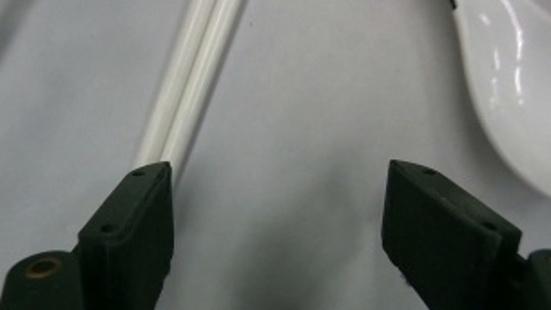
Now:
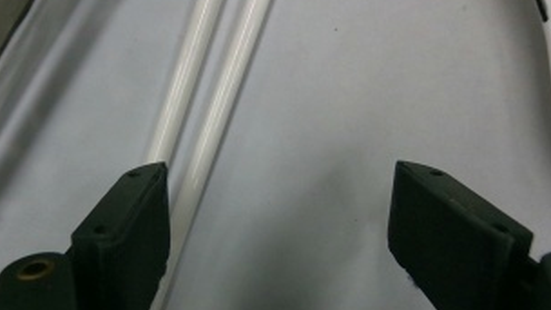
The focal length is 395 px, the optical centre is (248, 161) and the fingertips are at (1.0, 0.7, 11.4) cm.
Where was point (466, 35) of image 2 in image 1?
[384, 25]
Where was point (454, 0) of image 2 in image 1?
out of view
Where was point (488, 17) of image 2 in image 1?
[404, 5]
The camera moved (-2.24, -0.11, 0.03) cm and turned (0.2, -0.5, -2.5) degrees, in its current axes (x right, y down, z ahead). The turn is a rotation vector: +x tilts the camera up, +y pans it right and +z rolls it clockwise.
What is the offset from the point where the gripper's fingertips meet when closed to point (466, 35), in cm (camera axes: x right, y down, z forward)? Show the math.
Match in image 1: (384, 25)
Lens distortion: small
Corrected for the turn = (384, 25) rotated by (-0.2, 0.5, 2.5) degrees = (393, 32)
Disparity in x = 393 - 466 = -73 px
Pixels from centre = 393 - 248 = 145 px
Depth = (focal length · move right - pixels from centre · move ahead) / disparity = (395 · (-2.24) - 145 · 0.03) / (-73) = (-884.8 - 4.35) / (-73) = -889.15 / (-73) = 12.2 cm
Right of the camera = (x - centre x) · depth / focal length = (466 - 248) · 12.2 / 395 = 6.7 cm
Down from the camera = (y - centre y) · depth / focal length = (35 - 161) · 12.2 / 395 = -3.9 cm
From the fingertips = (right, down, depth) - fingertips = (6.7, -3.9, 12.2) - (1.0, 0.7, 11.4) = (5.7, -4.6, 0.8) cm
Between the fingers? no
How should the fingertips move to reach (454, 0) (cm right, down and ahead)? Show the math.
Match in image 1: out of view, so can't triangulate
Depth ≈ 12.0 cm
Right of the camera = (x - centre x) · depth / focal length = (454 - 248) · 12.0 / 395 = 6.3 cm
Down from the camera = (y - centre y) · depth / focal length = (0 - 161) · 12.0 / 395 = -4.9 cm
From the fingertips = (right, down, depth) - fingertips = (6.3, -4.9, 12.0) - (1.0, 0.7, 11.4) = (5.3, -5.6, 0.6) cm
Between the fingers? no
